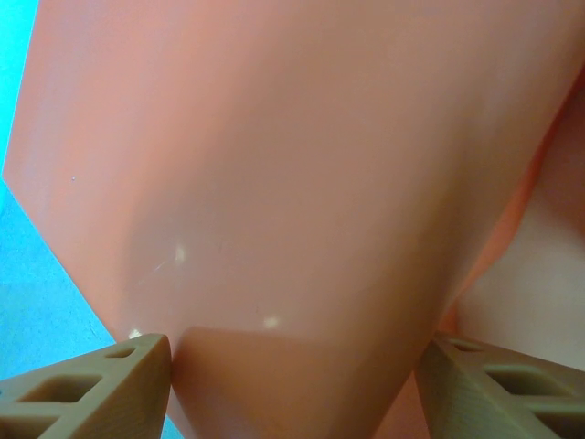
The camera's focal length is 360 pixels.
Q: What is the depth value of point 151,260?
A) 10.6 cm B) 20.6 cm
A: A
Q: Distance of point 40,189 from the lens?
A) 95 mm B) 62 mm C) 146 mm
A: C
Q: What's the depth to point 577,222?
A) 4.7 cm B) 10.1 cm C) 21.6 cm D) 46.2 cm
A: B
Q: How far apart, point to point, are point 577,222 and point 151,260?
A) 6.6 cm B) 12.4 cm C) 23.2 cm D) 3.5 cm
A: B
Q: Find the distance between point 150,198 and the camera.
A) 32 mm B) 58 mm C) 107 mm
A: C
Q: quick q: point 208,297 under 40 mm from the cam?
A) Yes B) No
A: B
